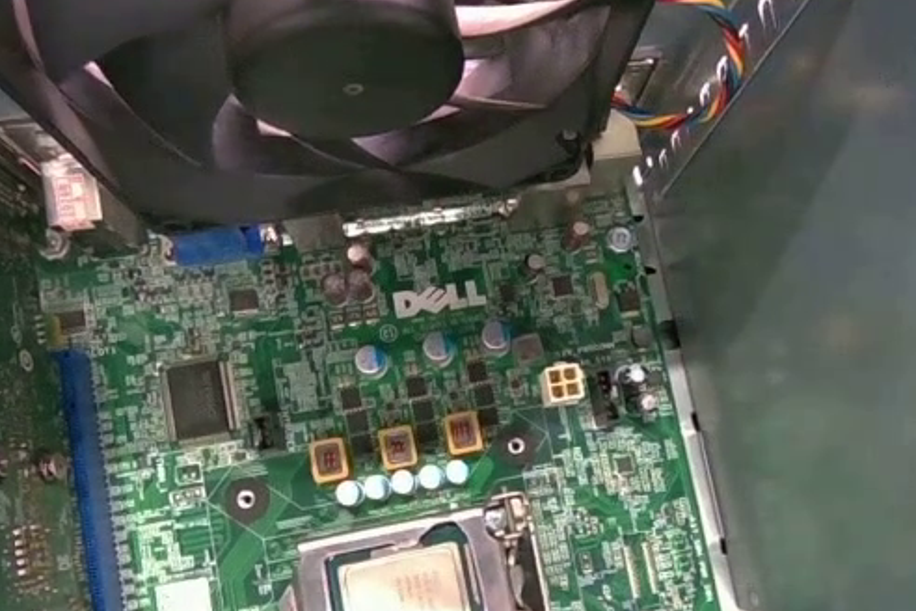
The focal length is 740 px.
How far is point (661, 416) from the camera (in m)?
0.222
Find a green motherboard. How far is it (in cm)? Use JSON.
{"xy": [321, 412], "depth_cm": 20.6}
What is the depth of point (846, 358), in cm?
14.6
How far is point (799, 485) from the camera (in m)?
0.175
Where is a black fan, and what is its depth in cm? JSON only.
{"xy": [239, 79], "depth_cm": 11.4}
